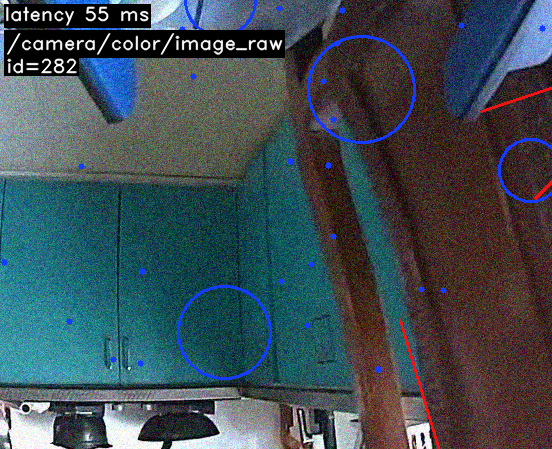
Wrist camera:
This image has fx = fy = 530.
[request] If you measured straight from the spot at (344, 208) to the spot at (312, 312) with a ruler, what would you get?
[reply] Approximately 80 cm
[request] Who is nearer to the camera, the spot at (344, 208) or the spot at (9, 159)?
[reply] The spot at (344, 208)
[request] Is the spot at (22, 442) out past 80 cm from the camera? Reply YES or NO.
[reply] YES
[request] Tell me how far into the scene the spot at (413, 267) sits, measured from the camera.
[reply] Approximately 31 cm
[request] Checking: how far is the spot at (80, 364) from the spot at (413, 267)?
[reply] Approximately 156 cm
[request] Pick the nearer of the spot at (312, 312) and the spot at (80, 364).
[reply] The spot at (312, 312)
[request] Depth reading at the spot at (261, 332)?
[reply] Approximately 158 cm
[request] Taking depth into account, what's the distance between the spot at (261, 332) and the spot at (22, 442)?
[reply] Approximately 118 cm
